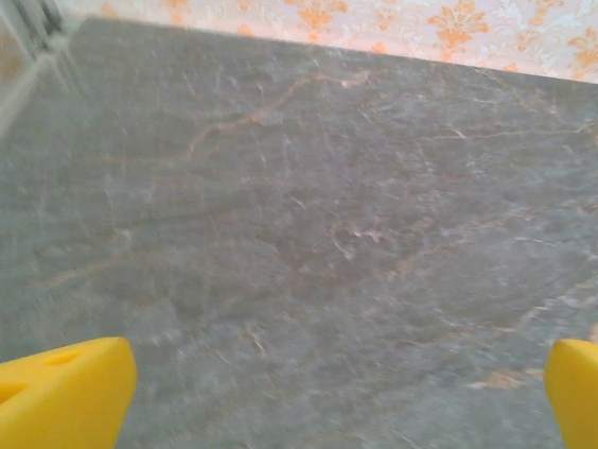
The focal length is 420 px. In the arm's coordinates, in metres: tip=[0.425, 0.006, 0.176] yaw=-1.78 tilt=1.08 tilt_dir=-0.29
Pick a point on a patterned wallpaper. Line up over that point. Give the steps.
Patterned wallpaper: at (587, 14)
Spot straight below the gripper: (301, 441)
Offset right in the image ≈ 0.251 m
Offset up in the image ≈ 0.344 m
Image right, in the arm's axes = (cos(yaw), sin(yaw)) = (cos(-1.78), sin(-1.78)) = (-0.208, -0.978)
Image up, in the arm's axes = (-sin(yaw), cos(yaw)) = (0.978, -0.208)
Move = offset right * image right + offset up * image up = 0.251 * (-0.208, -0.978) + 0.344 * (0.978, -0.208) = (0.284, -0.317) m
New position = tip + move = (0.425, 0.006) + (0.284, -0.317) = (0.709, -0.311) m
Distance to move = sqrt(0.284^2 + (-0.317)^2) = 0.426 m
Lined up to begin with (within 0.02 m)? 0.426 >= 0.02, so no
